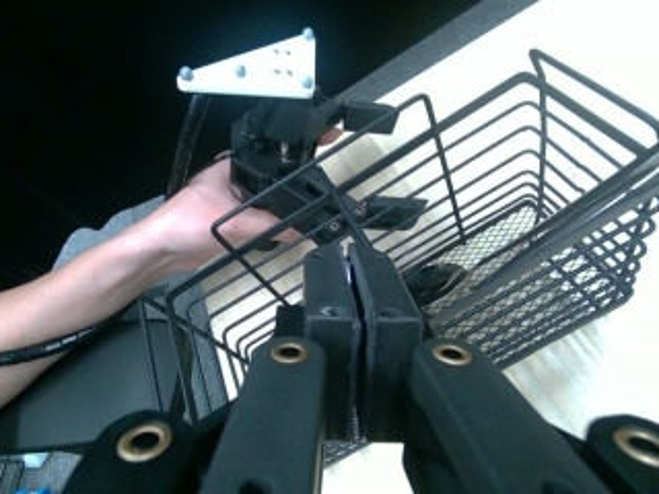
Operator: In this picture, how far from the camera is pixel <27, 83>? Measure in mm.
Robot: Maybe 964 mm.
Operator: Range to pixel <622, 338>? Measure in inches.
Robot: Depth: 10.2 in.
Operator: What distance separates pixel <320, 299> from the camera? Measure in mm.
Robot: Somewhere near 85 mm.
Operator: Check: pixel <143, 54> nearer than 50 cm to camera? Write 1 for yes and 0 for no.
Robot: 0
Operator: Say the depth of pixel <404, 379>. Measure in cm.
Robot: It's 7.7 cm away.
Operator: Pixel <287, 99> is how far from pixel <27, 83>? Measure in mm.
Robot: They're about 1009 mm apart.
